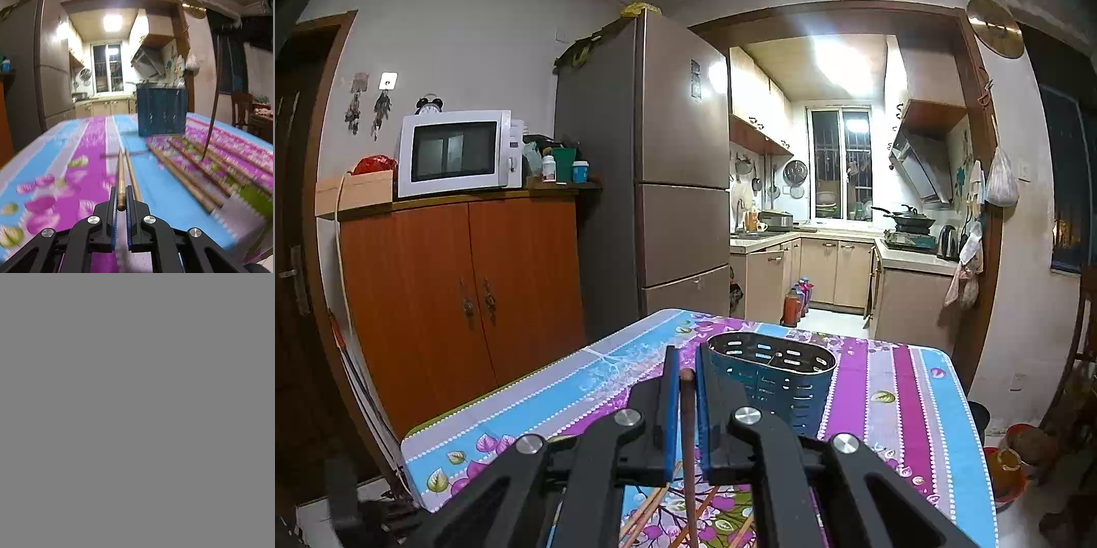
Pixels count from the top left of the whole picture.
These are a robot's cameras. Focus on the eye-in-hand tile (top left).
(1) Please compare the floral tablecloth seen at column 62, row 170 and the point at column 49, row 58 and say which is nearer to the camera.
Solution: The floral tablecloth seen at column 62, row 170
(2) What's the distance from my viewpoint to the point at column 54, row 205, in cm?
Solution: 15.5cm
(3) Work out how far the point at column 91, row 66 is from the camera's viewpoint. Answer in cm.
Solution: 331.1cm
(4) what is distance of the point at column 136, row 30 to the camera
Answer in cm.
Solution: 217.8cm
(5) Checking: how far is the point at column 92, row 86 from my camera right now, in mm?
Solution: 3403mm
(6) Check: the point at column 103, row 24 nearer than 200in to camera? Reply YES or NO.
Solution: YES
